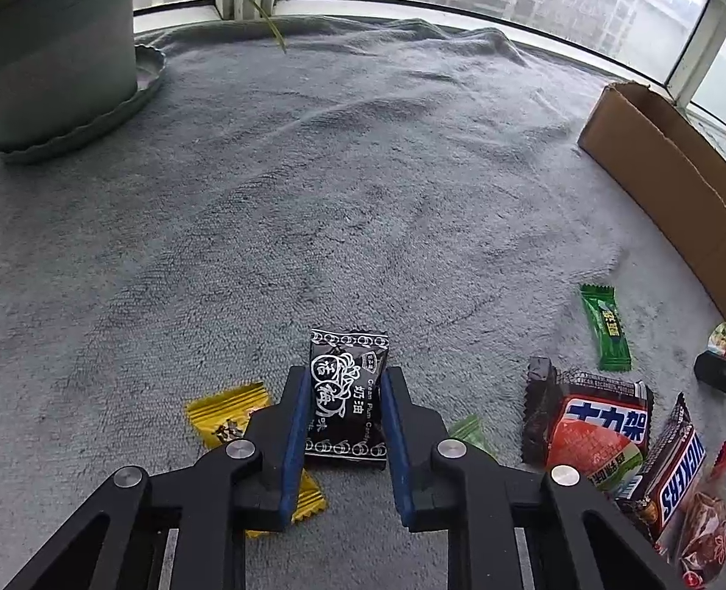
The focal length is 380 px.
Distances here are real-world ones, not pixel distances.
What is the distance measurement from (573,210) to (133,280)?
24.8cm

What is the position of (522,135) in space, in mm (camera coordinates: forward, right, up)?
(248, 123, 120)

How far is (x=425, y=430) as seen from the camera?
0.088m

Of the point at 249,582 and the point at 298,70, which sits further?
the point at 298,70

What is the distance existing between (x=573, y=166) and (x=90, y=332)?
31.7 centimetres

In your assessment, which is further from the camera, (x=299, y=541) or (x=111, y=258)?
(x=111, y=258)

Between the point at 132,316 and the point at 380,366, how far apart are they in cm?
9.7

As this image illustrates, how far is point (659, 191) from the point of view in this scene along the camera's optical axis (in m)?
0.215

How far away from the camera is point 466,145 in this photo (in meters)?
0.224

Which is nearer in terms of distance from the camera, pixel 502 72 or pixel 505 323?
pixel 505 323

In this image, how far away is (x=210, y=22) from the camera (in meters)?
0.256

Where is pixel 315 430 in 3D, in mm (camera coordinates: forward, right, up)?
(115, -15, -44)

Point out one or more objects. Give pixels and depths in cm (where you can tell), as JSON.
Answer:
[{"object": "potted plant", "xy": [47, 53]}, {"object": "yellow candy", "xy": [227, 415], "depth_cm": 11.0}, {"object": "black candy packet", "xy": [346, 400], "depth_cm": 12.0}]

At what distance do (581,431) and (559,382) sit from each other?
2.2cm

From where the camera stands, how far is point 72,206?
0.147 meters

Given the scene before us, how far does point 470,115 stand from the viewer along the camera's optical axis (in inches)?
9.76

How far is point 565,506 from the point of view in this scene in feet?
0.187

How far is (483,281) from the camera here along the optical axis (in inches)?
6.53
